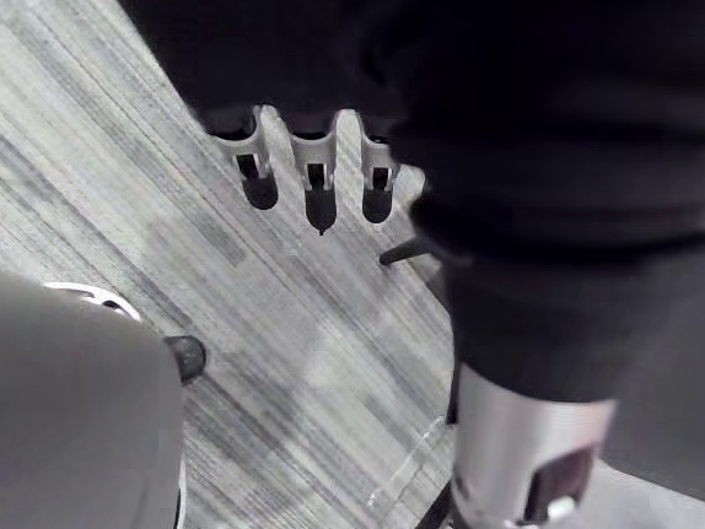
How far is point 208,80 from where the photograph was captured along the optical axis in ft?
0.286

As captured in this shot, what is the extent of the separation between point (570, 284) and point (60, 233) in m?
0.631

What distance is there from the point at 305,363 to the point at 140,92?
1.553ft

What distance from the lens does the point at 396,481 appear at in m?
0.653

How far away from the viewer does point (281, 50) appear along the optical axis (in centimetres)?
7.5

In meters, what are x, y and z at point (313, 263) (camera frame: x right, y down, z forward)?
(-0.061, -0.002, 0.614)

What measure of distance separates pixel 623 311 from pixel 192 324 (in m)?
0.575

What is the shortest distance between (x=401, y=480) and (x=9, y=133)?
0.784 m

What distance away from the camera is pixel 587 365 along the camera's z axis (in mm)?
68

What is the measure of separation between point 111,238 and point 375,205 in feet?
1.631

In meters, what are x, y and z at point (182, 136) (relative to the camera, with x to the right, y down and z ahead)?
(-0.252, -0.190, 0.573)

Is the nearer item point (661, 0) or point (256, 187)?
point (661, 0)

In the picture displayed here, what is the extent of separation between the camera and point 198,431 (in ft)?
1.813

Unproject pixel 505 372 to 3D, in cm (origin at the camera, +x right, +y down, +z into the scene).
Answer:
(3.2, 2.3, 7.7)

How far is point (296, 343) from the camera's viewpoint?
0.601 metres

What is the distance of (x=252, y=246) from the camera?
59.1 centimetres

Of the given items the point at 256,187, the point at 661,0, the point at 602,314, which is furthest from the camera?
the point at 256,187

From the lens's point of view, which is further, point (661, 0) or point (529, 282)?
point (529, 282)

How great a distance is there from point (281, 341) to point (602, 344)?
0.560m

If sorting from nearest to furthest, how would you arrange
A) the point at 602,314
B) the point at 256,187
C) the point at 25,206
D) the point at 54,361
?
the point at 602,314, the point at 54,361, the point at 256,187, the point at 25,206

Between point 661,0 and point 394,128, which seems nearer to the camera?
point 661,0

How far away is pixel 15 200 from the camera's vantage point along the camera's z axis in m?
0.511

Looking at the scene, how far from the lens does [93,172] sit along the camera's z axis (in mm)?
538
